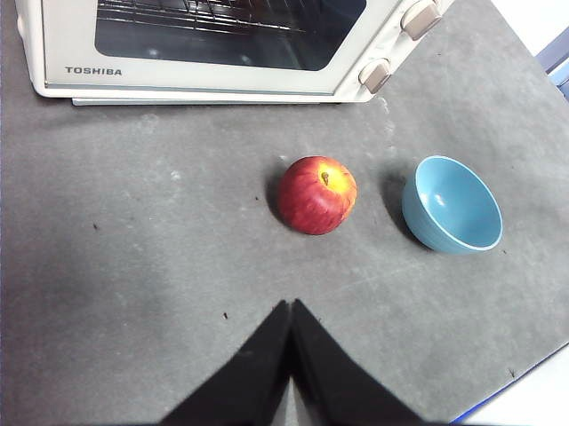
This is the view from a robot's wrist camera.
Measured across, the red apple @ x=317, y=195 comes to 7.1 cm.
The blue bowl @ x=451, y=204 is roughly 11.4 cm across.
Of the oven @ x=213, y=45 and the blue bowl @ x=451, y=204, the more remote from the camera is the blue bowl.
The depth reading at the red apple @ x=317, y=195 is 36.3 cm.
